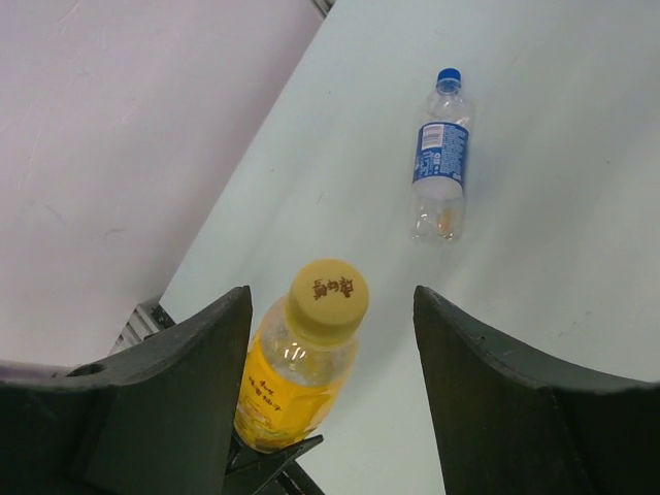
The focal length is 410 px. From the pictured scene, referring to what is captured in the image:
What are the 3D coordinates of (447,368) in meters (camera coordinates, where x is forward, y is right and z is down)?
(0.101, 0.028, 0.030)

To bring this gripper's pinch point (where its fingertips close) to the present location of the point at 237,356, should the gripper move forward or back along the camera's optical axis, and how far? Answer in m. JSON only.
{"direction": "back", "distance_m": 0.024}

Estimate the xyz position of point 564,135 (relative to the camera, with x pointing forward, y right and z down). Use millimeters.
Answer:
(446, 257, -128)

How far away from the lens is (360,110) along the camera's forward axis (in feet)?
2.12

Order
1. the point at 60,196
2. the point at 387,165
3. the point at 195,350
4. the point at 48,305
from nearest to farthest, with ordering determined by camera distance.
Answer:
the point at 195,350, the point at 387,165, the point at 60,196, the point at 48,305

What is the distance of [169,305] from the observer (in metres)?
0.76

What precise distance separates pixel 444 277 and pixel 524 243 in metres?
0.09

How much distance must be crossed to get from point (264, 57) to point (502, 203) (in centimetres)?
58.4

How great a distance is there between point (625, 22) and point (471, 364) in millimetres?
550

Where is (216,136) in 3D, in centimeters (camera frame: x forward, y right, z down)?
(79.7, -23.5, -22.5)

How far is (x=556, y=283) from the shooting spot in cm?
40.0

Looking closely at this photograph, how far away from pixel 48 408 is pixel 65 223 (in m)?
0.76

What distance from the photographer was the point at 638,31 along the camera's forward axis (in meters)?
0.44

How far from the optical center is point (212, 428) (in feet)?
0.33

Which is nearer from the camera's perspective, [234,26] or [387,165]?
[387,165]

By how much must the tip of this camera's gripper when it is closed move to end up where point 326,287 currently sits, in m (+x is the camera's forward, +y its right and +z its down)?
(0.001, -0.002, -0.003)

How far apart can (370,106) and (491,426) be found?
2.040 feet

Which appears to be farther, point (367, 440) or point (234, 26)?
point (234, 26)

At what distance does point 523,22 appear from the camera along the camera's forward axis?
52.7cm

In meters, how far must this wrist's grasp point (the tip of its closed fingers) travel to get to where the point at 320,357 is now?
0.04

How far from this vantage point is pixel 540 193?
0.44 m

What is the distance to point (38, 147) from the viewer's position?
0.61 meters

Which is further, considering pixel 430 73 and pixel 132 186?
pixel 132 186

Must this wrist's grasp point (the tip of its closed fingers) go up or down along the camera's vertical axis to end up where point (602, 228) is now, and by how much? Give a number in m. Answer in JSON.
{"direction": "up", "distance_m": 0.038}

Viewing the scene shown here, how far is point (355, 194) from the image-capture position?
0.59 m

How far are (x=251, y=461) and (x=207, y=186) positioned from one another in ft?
2.16

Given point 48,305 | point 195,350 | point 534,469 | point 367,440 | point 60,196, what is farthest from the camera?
point 48,305
